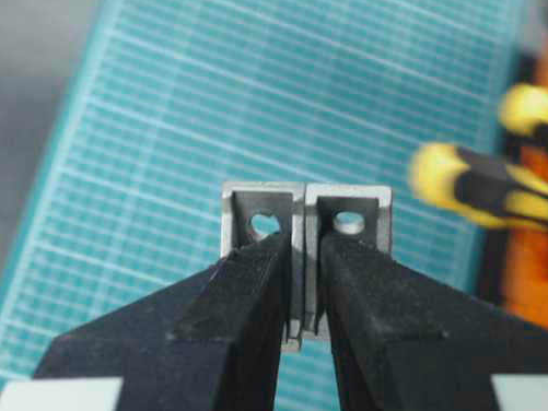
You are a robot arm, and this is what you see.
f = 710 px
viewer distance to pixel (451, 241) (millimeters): 481
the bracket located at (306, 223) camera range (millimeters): 139
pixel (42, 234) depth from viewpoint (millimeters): 432
